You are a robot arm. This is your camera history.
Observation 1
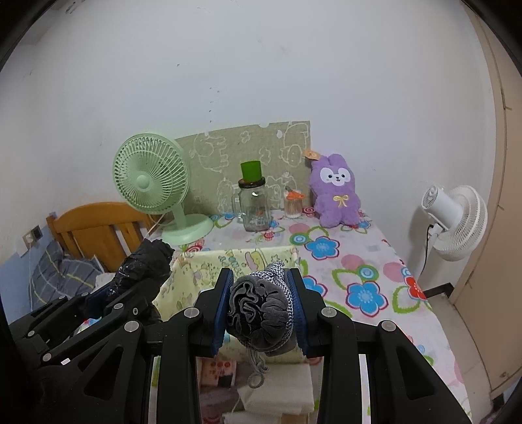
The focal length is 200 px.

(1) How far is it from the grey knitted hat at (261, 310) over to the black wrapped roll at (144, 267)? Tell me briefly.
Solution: That's roughly 0.099 m.
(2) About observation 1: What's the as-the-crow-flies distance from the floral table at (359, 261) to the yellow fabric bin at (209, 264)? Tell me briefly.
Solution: Straight line: 0.307 m.
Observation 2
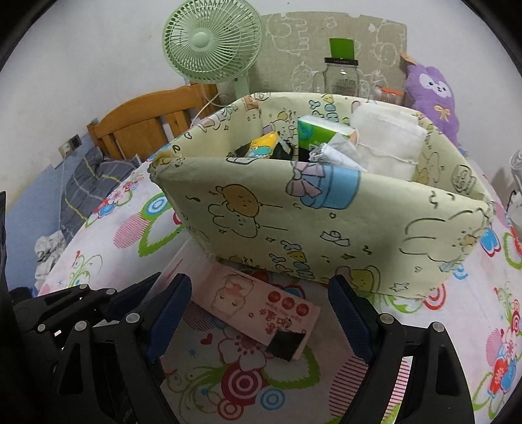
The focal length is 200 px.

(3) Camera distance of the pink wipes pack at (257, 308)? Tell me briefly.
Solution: Depth: 0.133 m.
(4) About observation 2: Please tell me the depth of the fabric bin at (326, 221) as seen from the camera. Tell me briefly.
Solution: 0.086 m or so.
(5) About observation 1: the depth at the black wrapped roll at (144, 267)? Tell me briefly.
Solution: Maybe 0.133 m.
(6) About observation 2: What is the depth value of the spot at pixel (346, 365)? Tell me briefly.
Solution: 0.096 m from the camera.
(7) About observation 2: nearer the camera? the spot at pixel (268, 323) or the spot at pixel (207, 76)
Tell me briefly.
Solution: Looks like the spot at pixel (268, 323).
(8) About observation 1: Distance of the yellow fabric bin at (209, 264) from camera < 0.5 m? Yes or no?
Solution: Yes
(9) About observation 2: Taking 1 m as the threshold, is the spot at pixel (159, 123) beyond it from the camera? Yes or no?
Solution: No
